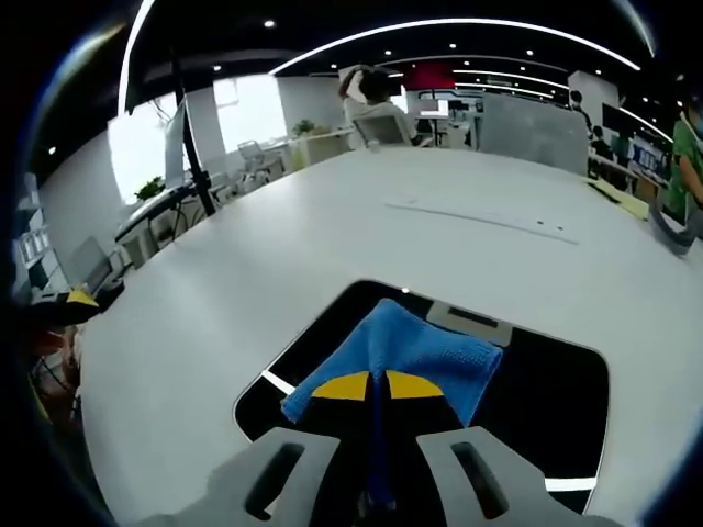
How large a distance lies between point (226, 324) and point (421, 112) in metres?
2.928

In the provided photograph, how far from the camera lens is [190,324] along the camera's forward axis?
19.2cm

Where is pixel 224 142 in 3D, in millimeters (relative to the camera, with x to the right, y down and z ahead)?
(-2732, -2498, 3483)

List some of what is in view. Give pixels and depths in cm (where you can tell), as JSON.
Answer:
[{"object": "white table", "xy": [328, 240], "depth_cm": 28.4}, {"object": "blue cleaning cloth", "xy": [412, 346], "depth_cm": 12.0}, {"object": "tripod stand", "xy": [201, 184], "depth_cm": 58.7}, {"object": "dark rectangular mirror", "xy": [549, 395]}]

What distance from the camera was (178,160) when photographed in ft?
1.416

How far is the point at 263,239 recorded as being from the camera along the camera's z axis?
0.319m

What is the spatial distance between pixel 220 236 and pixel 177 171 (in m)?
0.343

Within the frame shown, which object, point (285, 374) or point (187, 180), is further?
point (187, 180)

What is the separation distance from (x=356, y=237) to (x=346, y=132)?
3.764 meters

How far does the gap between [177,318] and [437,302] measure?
275 millimetres

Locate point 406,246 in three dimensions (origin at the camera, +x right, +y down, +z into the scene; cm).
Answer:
(4.8, -2.4, 25.0)

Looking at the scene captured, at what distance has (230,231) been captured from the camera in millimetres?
378

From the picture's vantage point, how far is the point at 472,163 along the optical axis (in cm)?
55.3

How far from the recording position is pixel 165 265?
323 mm

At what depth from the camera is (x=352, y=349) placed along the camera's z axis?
128 millimetres

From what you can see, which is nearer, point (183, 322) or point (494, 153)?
point (183, 322)

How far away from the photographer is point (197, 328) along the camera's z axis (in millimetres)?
186

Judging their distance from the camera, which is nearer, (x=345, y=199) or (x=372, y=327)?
(x=372, y=327)
